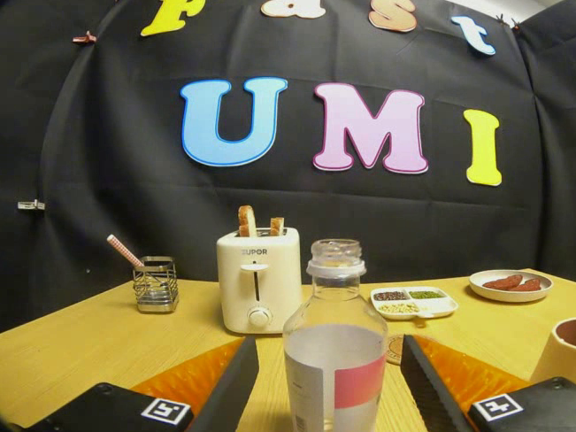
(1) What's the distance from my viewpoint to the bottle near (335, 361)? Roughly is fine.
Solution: Roughly 128mm from the viewpoint.
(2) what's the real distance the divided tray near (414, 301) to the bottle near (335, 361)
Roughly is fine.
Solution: Around 413mm.
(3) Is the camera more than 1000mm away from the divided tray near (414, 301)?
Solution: no
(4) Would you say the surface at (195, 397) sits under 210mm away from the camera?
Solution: yes
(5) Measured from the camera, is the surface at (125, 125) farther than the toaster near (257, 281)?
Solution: yes
